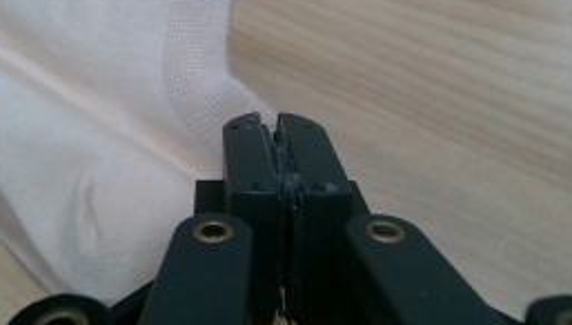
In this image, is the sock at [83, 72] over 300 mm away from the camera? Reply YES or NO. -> NO.
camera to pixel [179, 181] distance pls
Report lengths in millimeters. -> 133
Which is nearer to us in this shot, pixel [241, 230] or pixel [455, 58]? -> pixel [241, 230]
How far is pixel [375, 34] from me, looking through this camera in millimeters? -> 191
